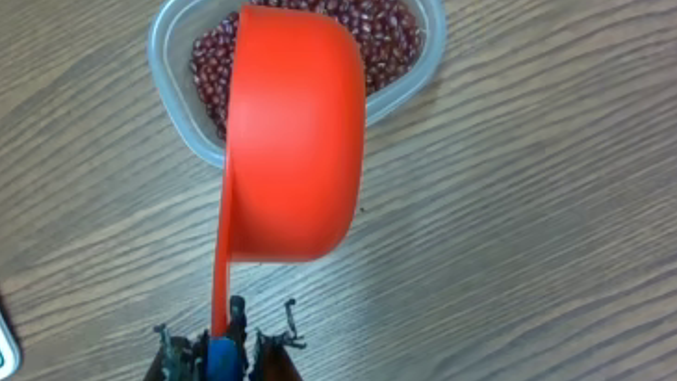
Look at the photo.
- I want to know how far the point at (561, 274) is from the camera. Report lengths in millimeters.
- Estimated at 394 millimeters.
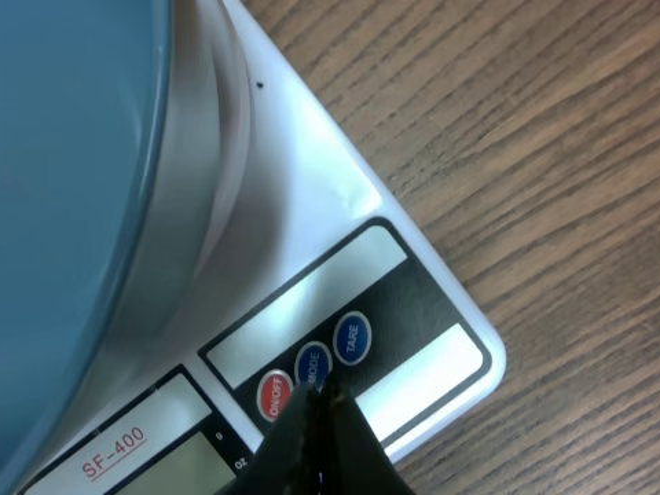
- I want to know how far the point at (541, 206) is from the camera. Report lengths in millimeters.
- Estimated at 144 millimeters.
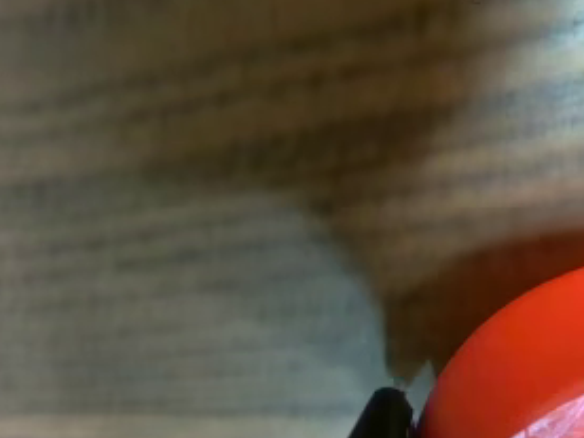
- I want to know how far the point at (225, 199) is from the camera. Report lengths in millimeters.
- Estimated at 95 millimeters.
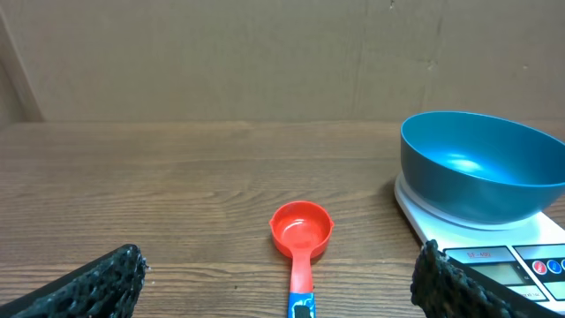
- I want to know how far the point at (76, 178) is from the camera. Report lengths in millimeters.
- Estimated at 430 millimeters.
